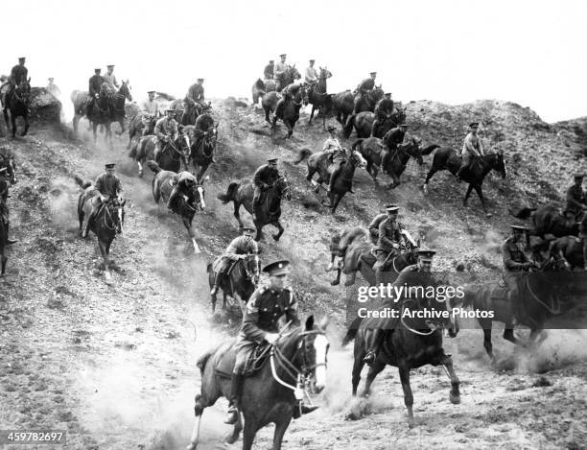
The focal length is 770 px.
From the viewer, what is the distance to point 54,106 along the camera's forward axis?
29828mm

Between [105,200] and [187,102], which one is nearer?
[105,200]

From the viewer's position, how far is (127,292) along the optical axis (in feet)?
64.2

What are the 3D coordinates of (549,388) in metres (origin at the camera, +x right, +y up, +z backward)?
(4.21, -2.69, -12.61)

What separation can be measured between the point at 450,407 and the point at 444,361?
1.14 meters

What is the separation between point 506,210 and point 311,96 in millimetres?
9500

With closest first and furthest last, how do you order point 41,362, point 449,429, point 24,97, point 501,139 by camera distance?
point 449,429 < point 41,362 < point 24,97 < point 501,139

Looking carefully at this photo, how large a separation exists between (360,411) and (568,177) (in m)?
21.2

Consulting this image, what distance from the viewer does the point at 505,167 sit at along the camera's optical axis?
30172 mm

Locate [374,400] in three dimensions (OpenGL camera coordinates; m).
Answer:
(1.41, -3.06, -13.34)

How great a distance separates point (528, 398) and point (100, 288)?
11.4 meters

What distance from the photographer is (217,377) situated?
10797mm

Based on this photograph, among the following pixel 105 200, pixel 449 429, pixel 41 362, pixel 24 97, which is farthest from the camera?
pixel 24 97

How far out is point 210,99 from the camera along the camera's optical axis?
117ft

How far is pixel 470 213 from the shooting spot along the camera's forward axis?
27.6m

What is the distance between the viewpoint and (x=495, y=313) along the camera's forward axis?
16.4 metres

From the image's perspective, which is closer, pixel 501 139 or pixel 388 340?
pixel 388 340

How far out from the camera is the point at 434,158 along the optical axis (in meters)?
27.7

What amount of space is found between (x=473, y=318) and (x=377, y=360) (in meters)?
6.82

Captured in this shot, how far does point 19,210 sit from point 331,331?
33.6 ft

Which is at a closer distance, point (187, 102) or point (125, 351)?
point (125, 351)

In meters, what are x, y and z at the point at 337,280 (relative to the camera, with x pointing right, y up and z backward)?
(1.22, -1.56, -21.42)

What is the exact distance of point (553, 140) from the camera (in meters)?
33.6
